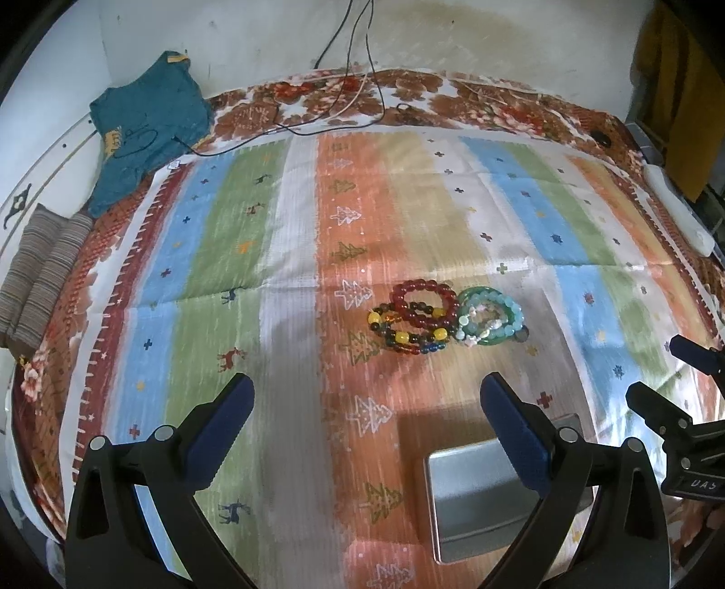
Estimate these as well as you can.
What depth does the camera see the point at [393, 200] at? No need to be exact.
40 cm
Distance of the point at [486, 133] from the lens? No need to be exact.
56 cm
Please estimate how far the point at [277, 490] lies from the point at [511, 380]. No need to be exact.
25 cm
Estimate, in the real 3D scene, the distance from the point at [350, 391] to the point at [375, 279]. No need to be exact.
13 cm
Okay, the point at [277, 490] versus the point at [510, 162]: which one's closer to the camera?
The point at [277, 490]
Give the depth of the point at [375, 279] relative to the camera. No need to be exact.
32 cm
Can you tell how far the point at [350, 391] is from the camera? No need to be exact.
25 cm
